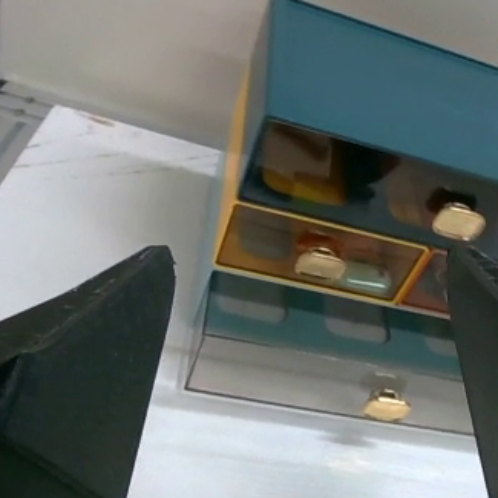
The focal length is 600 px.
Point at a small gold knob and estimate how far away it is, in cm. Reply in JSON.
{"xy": [319, 264], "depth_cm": 47.3}
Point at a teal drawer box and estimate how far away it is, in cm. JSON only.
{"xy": [377, 131], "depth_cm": 44.1}
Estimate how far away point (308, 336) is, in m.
0.569
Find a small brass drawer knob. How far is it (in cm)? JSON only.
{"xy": [383, 406], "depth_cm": 48.4}
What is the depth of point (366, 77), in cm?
50.7
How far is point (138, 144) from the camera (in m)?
0.702
